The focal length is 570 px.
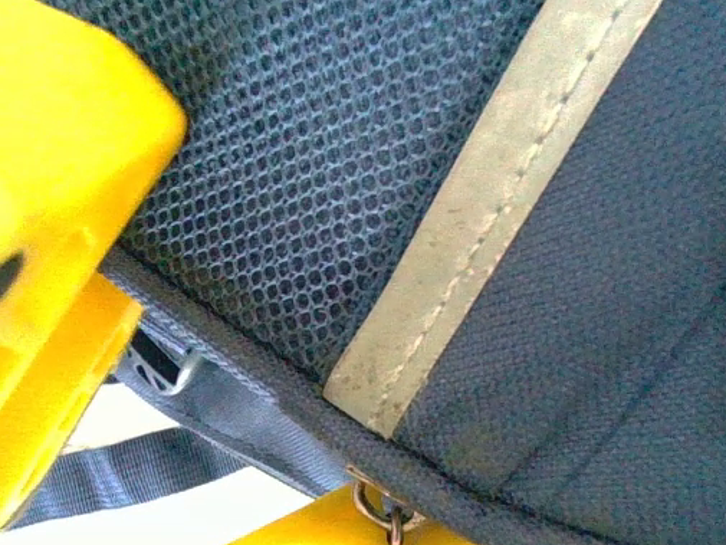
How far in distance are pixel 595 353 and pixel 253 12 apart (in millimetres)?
60

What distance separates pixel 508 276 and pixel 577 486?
27mm

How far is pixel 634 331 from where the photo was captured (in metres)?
0.067

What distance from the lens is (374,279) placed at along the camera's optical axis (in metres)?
0.071

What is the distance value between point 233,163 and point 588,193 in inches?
1.76

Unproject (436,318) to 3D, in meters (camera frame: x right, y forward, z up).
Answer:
(0.009, 0.070, -0.006)

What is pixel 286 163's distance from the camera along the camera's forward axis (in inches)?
2.88

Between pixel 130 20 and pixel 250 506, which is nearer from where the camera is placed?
pixel 130 20

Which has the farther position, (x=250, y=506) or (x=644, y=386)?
(x=250, y=506)

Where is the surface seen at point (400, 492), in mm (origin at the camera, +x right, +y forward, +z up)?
(4, 66, -26)

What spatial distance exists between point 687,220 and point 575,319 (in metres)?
0.018

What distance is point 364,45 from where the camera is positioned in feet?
0.232

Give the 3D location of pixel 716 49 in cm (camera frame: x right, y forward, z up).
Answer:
(4.0, 6.3, 2.5)

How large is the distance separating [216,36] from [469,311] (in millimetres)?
47

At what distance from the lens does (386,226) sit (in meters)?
0.071

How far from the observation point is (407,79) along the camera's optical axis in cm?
7.0

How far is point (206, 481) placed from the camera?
205 millimetres

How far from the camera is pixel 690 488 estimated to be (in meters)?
0.066

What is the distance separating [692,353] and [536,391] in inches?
0.83

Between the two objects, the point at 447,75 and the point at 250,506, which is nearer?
the point at 447,75

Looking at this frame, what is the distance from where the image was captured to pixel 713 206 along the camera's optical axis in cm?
6.5
